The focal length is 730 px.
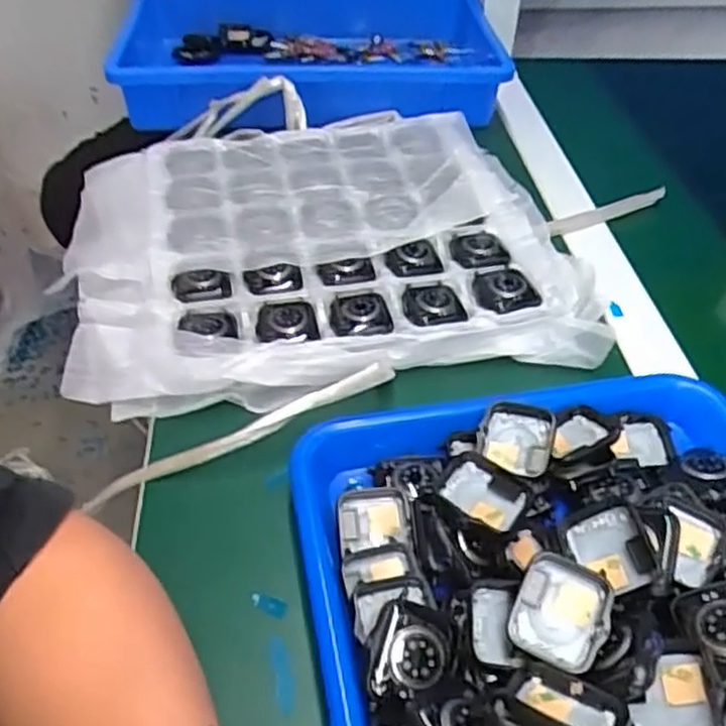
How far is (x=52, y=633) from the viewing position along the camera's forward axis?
271mm

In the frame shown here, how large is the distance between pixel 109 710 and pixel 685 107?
103.3 cm

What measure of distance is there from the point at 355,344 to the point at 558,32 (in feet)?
3.904

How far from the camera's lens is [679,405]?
0.417 meters

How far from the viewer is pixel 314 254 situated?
0.515m

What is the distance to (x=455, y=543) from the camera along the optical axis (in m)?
0.343

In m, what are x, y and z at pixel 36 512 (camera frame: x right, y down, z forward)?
(-0.134, 0.062, 0.299)

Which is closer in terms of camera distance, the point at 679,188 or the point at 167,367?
the point at 167,367

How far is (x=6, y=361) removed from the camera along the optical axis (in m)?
1.472

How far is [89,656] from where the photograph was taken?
26.4 centimetres

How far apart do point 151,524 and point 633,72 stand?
862mm

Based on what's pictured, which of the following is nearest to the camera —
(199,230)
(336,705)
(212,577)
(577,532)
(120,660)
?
(120,660)

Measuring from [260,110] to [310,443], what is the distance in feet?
1.367

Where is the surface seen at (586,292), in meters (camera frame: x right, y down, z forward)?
(0.153, -0.048, 0.498)

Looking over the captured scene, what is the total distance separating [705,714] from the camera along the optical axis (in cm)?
27.6

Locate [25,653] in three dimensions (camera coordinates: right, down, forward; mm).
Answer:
(-125, 108, 269)

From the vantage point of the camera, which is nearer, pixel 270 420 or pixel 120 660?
pixel 120 660

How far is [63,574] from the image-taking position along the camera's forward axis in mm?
285

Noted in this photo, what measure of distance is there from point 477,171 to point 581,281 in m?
0.142

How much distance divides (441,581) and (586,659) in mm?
74

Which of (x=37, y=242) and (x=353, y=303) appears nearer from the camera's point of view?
(x=353, y=303)

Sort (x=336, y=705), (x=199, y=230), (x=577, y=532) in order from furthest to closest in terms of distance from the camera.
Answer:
(x=199, y=230) → (x=577, y=532) → (x=336, y=705)

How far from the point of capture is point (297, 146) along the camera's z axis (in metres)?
0.638
